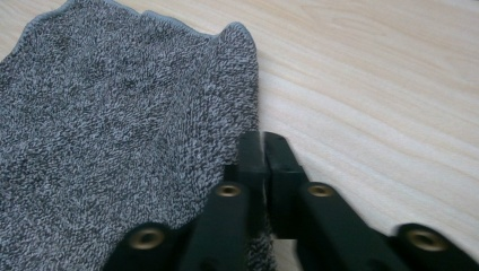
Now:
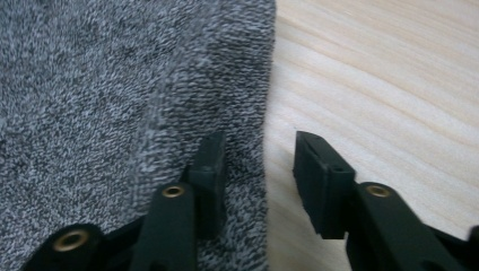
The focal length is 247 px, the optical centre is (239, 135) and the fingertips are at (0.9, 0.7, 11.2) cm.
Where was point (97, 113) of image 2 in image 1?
[103, 136]
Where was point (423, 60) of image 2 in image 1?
[375, 85]
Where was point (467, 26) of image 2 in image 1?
[412, 56]
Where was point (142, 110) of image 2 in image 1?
[140, 132]
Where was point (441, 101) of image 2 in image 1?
[390, 119]
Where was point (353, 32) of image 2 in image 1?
[317, 63]
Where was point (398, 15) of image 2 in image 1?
[355, 48]
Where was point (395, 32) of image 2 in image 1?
[353, 62]
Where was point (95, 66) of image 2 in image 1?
[101, 96]
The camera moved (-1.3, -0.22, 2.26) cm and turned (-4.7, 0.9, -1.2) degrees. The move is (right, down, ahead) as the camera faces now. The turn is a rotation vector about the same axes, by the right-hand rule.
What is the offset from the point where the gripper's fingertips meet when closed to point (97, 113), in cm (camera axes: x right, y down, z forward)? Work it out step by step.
Same point in image 1: (103, 136)
Lens distortion: small
With the camera's turn undone = (103, 136) rotated by (4.7, -0.9, 1.2) degrees = (98, 113)
Shift in x = 98 - 97 = 1 px, too small to triangulate
Depth by eye ≈ 12.3 cm
Right of the camera = (x - centre x) * depth / focal length = (97 - 239) * 12.3 / 247 = -7.1 cm
Down from the camera = (y - centre y) * depth / focal length = (113 - 135) * 12.3 / 247 = -1.1 cm
Offset = (right, down, depth) - fingertips = (-7.1, -1.1, 12.3) - (0.9, 0.7, 11.2) = (-8.0, -1.8, 1.1) cm
Between the fingers? no
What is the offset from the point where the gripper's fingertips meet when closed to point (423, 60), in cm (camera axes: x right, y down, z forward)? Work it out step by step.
Same point in image 1: (375, 85)
Lens distortion: small
With the camera's turn undone = (375, 85) rotated by (4.7, -0.9, 1.2) degrees = (374, 67)
Shift in x = 374 - 423 = -49 px
Pixels from centre = 374 - 239 = 135 px
Depth = (focal length * move right - pixels from centre * move ahead) / shift = (247 * (-1.3) - 135 * 2.26) / (-49) = (-321.1 - 305.1) / (-49) = -626.2 / (-49) = 12.8 cm
Right of the camera ≈ 9.7 cm
Down from the camera ≈ -3.9 cm
Offset = (right, down, depth) - fingertips = (9.7, -3.9, 12.8) - (0.9, 0.7, 11.2) = (8.8, -4.6, 1.6) cm
Between the fingers? no
